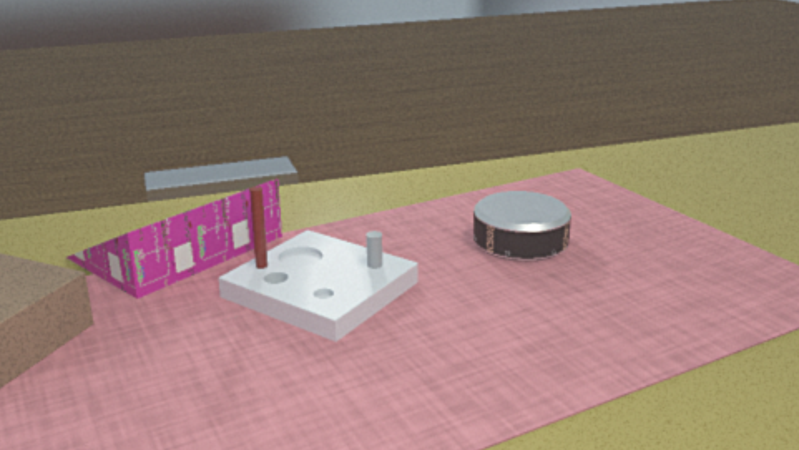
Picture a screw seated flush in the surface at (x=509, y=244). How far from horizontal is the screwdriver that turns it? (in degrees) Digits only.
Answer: 0
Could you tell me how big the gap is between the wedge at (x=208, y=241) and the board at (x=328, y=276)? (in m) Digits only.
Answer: 0.04
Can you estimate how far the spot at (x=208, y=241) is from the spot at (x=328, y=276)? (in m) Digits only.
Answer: 0.12
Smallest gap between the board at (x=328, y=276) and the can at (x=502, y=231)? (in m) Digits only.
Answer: 0.08
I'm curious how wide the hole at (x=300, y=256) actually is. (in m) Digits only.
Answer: 0.04
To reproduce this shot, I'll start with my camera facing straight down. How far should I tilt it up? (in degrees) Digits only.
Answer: 66
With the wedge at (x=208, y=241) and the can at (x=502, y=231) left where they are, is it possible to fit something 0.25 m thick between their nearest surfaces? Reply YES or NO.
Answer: NO
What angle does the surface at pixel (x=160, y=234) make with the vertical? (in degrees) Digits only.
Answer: 0
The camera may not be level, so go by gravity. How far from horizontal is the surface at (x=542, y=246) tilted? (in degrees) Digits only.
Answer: 90
